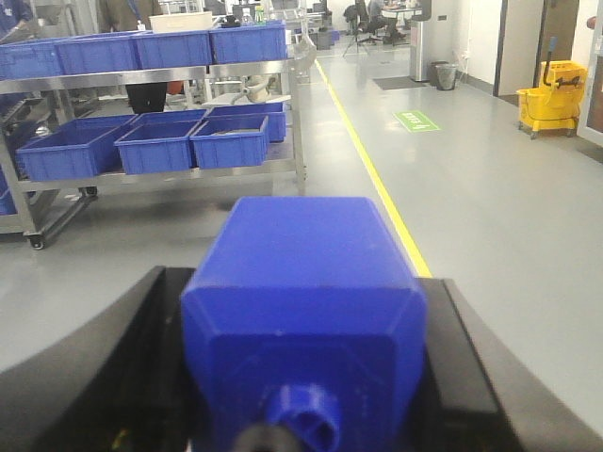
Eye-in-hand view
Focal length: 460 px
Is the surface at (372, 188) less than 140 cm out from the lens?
no
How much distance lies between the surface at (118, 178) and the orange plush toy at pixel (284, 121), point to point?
can't see any orange plush toy
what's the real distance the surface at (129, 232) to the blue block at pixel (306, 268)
249 cm
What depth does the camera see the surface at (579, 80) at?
317 cm
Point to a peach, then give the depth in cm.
no peach in view
